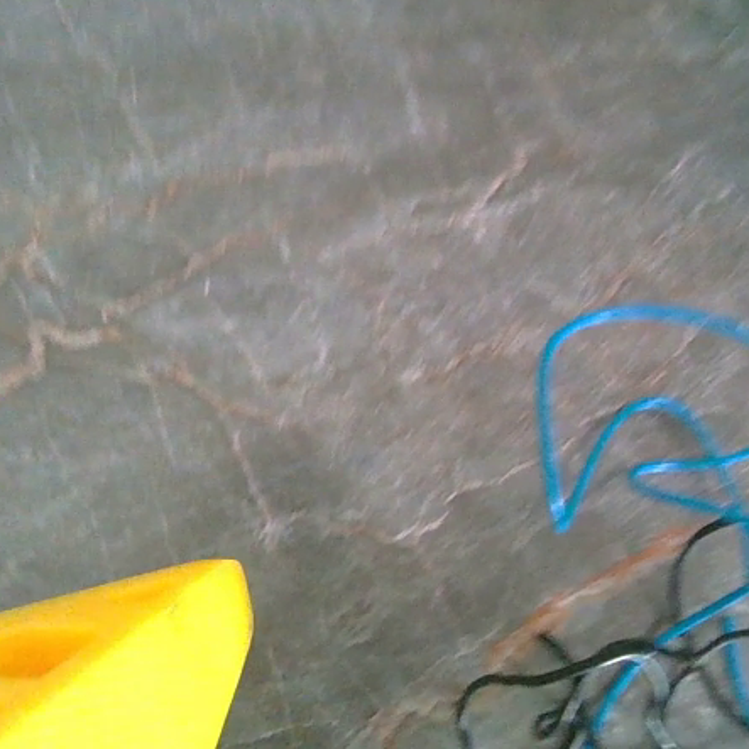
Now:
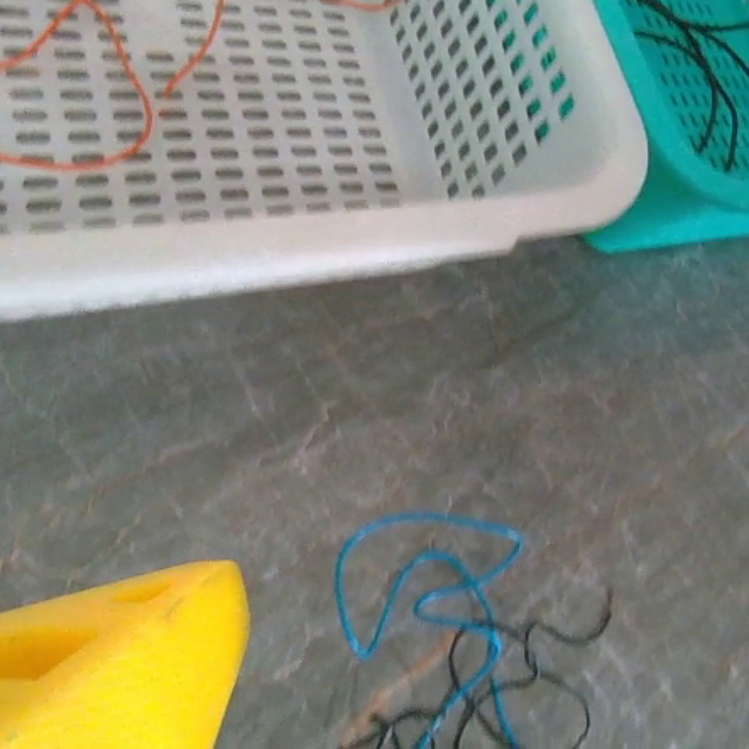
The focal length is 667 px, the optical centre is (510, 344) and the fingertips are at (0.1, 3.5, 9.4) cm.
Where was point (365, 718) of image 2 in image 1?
[528, 634]
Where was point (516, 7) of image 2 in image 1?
out of view
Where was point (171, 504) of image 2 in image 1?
[274, 238]
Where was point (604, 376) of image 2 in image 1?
out of view
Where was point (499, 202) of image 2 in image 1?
out of view
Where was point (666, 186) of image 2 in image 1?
out of view
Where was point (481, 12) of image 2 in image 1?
out of view
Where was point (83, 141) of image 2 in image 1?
out of view
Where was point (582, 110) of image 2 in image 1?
out of view
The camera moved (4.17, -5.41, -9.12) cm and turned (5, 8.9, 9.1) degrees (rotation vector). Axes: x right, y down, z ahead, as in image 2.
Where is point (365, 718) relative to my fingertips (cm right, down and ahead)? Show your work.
Same point in image 1: (528, 634)
Lens distortion: small
With the camera's turn undone = (528, 634) rotated by (-5, -8.9, -9.1) degrees = (476, 708)
Disparity in x = 476 − 365 = 111 px
Pixels from centre = 476 − 510 = -34 px
Depth = (focal length × move right − pixels from centre × move ahead) / disparity = (667 × 4.17 − (-34) × (-9.12)) / 111 = (2781.39 − 310.08) / 111 = 2471.31 / 111 = 22.3 cm
Right of the camera = (x − centre x) × depth / focal length = (365 − 510) × 22.3 / 667 = -4.8 cm
Down from the camera = (y − centre y) × depth / focal length = (718 − 344) × 22.3 / 667 = 12.5 cm
From the fingertips = (right, down, depth) − fingertips = (-4.8, 12.5, 22.3) − (0.1, 3.5, 9.4) = (-4.9, 9.0, 12.9) cm
If I closed now, would that point be between the fingertips? no
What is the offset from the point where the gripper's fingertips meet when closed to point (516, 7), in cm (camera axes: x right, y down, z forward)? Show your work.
Same point in image 1: out of view, so can't triangulate
Depth ≈ 24.9 cm
Right of the camera = (x − centre x) × depth / focal length = (516 − 510) × 24.9 / 667 = 0.2 cm
Down from the camera = (y − centre y) × depth / focal length = (7 − 344) × 24.9 / 667 = -12.6 cm
From the fingertips = (right, down, depth) − fingertips = (0.2, -12.6, 24.9) − (0.1, 3.5, 9.4) = (0.1, -16.1, 15.5) cm
If I closed now, would that point be between the fingertips? no
